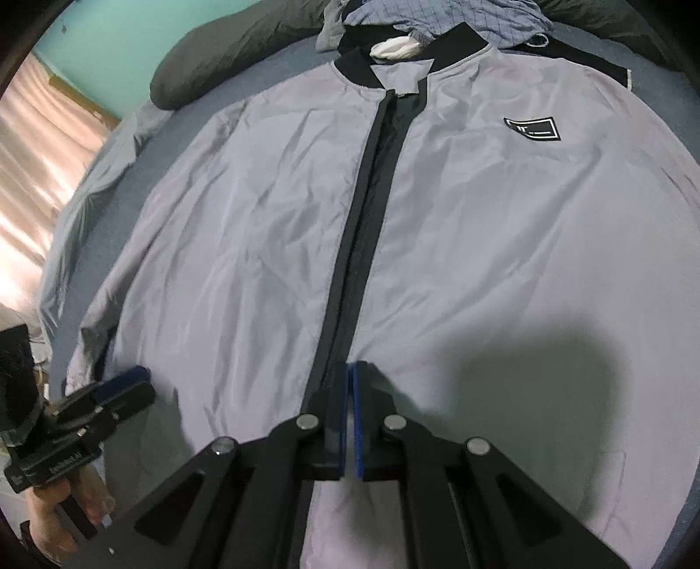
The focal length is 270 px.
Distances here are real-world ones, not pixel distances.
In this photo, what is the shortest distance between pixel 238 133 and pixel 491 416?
0.336 metres

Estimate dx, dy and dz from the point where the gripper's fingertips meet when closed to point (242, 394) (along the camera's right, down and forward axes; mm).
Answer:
(-61, 16, 8)

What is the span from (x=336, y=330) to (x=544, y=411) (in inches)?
4.15

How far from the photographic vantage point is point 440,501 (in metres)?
0.047

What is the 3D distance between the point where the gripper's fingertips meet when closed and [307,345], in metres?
0.026

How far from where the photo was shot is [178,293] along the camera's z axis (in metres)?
0.191

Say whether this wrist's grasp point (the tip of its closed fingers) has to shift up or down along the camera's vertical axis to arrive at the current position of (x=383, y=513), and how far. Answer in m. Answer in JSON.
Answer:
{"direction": "down", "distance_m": 0.057}

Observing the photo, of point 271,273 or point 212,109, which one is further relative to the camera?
point 212,109

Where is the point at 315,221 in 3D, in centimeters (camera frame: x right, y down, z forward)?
(-2.0, -4.9, 16.0)

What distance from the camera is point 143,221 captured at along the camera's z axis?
0.220 m

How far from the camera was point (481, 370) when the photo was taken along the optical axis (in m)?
0.099

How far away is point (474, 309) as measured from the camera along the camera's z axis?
0.350ft

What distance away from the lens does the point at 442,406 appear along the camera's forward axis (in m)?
0.101

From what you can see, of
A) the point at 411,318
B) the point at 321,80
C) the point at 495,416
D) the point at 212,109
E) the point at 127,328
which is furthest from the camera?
the point at 212,109

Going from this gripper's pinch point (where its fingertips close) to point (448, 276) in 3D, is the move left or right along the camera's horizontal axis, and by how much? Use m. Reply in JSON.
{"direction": "right", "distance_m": 0.043}

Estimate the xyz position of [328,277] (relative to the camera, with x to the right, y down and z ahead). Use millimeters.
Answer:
(-11, -12, 146)

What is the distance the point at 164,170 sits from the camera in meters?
0.386

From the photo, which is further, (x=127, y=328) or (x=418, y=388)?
(x=127, y=328)

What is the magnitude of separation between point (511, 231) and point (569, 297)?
0.134 ft

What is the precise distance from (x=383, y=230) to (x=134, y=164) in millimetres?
938

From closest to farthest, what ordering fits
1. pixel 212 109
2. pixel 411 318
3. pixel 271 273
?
pixel 411 318
pixel 271 273
pixel 212 109

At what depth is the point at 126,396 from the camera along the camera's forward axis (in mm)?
138

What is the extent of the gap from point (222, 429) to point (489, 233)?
17.8 centimetres

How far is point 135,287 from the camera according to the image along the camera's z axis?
8.04 inches

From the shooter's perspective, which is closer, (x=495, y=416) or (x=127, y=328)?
(x=495, y=416)

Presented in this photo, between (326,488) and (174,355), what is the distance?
0.471ft

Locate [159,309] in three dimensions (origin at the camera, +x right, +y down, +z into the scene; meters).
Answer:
(-0.167, 0.008, 0.197)
